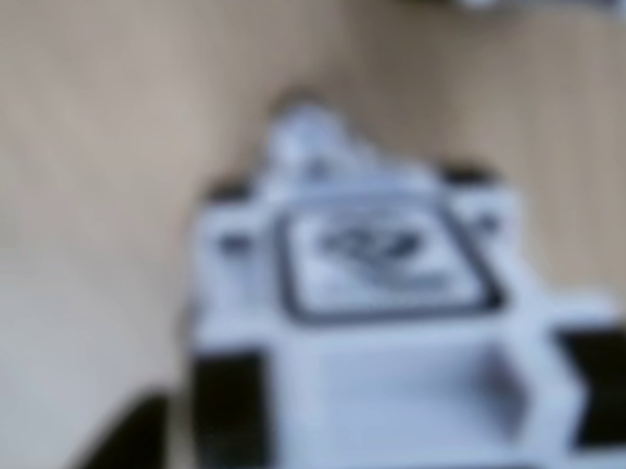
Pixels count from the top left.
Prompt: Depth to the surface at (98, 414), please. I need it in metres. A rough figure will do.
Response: Somewhere near 0.19 m.

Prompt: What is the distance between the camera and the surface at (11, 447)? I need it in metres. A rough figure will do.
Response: Maybe 0.20 m.

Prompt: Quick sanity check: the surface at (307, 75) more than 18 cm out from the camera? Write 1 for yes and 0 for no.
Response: 0

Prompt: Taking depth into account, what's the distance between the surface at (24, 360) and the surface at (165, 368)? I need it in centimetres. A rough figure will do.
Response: About 6 cm.

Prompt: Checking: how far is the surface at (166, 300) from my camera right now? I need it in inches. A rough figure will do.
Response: The camera is 6 in from the surface at (166, 300).

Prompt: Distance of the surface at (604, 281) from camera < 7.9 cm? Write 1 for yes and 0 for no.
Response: 0

